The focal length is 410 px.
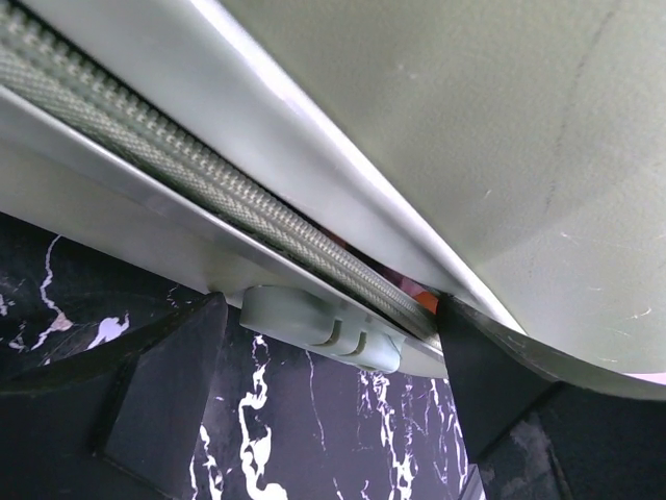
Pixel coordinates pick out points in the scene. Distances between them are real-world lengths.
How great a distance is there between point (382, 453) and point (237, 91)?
0.324 m

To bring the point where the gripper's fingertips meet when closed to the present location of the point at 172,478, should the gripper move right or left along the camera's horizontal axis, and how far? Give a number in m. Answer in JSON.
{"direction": "left", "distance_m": 0.039}

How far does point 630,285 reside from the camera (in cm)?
11.7

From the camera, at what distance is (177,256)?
0.127 metres

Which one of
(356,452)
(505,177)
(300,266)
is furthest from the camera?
(356,452)

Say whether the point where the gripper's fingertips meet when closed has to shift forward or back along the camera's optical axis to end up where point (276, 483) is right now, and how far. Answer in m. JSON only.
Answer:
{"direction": "forward", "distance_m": 0.079}

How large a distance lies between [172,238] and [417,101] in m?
0.079

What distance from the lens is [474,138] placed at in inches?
2.86

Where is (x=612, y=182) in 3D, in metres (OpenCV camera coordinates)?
(0.055, -0.014, 0.080)

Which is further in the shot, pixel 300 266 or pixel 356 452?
pixel 356 452

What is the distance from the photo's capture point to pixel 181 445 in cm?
10.8

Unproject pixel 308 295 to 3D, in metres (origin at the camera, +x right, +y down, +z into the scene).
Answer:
(-0.009, 0.014, 0.137)

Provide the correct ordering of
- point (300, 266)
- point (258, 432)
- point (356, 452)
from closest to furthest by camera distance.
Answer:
1. point (300, 266)
2. point (258, 432)
3. point (356, 452)

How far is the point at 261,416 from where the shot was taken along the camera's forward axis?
0.225 metres

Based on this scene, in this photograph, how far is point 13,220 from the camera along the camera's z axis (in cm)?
14.2

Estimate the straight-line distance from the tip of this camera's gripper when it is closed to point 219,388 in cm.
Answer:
9.3

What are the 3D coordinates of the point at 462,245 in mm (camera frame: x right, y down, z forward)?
(33, -2, 106)

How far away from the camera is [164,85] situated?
63 millimetres

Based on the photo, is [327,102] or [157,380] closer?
[327,102]

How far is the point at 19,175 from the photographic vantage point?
0.093 meters

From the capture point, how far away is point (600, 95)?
63 mm

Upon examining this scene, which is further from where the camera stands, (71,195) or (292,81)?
(71,195)

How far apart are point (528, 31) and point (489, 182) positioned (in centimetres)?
3.3

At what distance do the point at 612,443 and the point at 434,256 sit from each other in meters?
0.059

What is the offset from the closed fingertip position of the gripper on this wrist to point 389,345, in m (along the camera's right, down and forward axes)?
(0.023, 0.016, 0.009)
